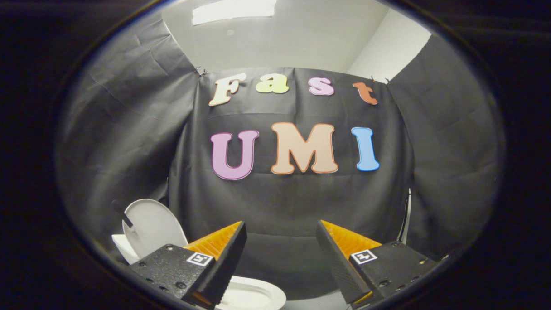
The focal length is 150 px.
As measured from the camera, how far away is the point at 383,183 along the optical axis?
62.4 centimetres

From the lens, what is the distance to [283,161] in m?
0.73

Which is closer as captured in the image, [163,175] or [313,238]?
[313,238]

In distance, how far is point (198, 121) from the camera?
2.988 ft

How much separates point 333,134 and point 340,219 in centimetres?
52.5

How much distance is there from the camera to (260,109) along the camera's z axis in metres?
0.89

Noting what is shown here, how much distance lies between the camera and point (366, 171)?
0.67 metres

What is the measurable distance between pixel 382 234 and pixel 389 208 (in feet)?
0.59

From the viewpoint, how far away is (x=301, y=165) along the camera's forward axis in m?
0.71

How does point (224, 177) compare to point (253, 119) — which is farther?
point (253, 119)

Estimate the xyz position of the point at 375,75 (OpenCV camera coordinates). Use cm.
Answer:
(159.6, -150.1, 159.1)

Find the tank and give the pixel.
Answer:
(122, 246)

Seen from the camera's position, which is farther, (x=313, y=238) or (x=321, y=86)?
(x=321, y=86)

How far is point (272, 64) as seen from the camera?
104.78 inches

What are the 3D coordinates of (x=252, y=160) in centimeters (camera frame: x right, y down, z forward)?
(-11.8, 3.0, 74.7)

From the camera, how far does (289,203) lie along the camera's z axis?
2.116ft

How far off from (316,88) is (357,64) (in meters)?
2.64

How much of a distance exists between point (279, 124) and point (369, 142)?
0.55 meters
